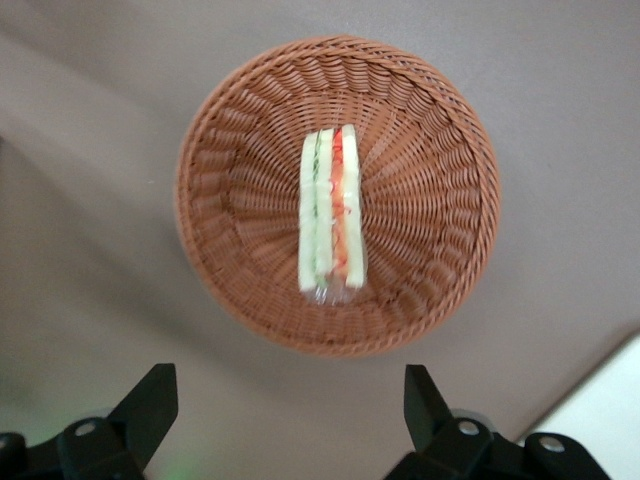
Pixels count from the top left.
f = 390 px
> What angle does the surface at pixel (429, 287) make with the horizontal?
54 degrees
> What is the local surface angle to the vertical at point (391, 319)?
36 degrees
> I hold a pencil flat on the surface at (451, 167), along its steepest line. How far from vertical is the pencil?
38 degrees
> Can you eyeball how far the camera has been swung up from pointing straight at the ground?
19 degrees
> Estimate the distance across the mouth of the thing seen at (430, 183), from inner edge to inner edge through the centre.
27.7 cm
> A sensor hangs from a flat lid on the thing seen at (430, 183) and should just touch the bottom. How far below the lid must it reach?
4.6 cm
